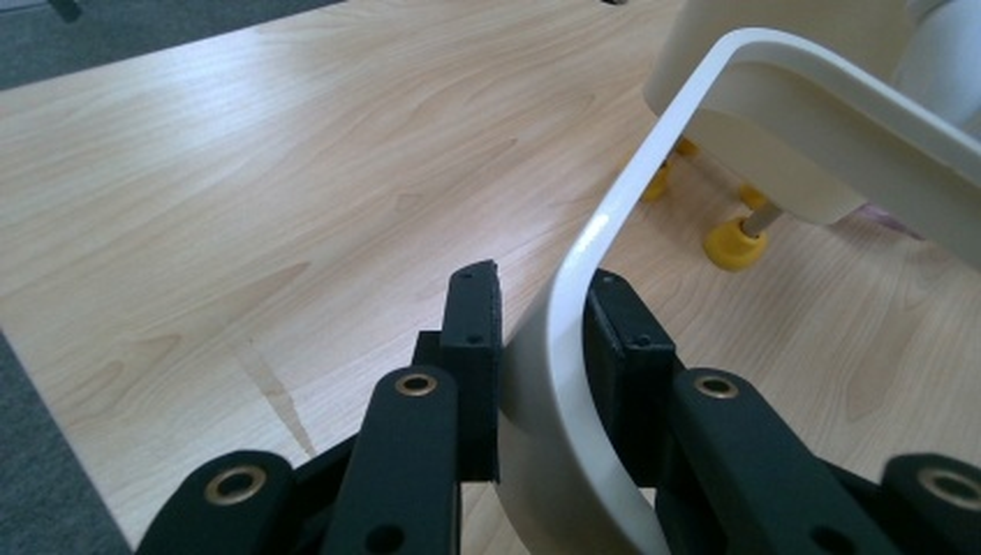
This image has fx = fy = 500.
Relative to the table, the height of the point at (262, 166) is 0.0 inches.
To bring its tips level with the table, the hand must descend 6.1 inches.
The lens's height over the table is 9.9 inches.
